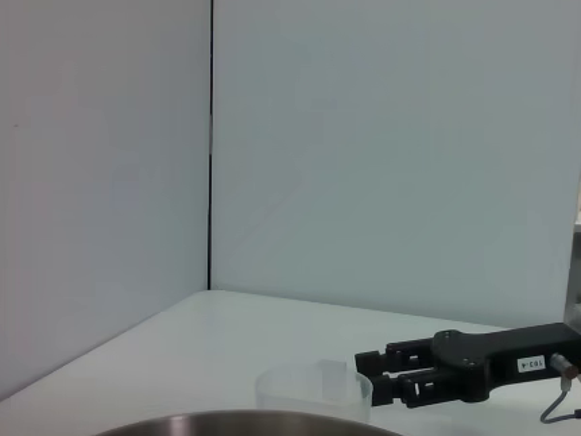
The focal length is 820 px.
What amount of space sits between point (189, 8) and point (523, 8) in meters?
0.336

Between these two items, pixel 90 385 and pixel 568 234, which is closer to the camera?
pixel 90 385

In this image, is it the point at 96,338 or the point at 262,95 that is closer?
the point at 96,338

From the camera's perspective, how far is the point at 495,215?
85.0 cm

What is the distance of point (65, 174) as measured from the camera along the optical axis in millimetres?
693

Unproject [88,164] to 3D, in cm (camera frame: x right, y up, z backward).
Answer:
(-17.6, 4.7, -72.1)

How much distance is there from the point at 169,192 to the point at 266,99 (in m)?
0.153

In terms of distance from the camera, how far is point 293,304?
92.1 cm

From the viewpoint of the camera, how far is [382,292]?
35.65 inches

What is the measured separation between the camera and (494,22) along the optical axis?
2.687 ft

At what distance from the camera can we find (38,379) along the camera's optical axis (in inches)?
26.99

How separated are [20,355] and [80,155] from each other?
17.4cm

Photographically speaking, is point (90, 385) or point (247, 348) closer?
point (90, 385)

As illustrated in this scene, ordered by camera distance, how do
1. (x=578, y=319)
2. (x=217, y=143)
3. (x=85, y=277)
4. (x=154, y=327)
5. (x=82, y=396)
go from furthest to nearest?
(x=217, y=143) > (x=154, y=327) > (x=85, y=277) > (x=82, y=396) > (x=578, y=319)

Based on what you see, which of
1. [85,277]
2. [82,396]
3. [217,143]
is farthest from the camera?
[217,143]

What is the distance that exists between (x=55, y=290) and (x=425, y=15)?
0.450 meters

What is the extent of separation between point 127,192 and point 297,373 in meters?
0.326

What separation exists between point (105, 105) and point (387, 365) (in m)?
0.349

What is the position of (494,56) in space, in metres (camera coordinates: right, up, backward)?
(0.202, 0.161, -0.824)

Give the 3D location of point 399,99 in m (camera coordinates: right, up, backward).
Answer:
(0.114, 0.124, -0.863)

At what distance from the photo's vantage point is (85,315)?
2.427ft

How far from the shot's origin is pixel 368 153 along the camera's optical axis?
884mm

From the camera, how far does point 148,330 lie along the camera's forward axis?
0.818 metres
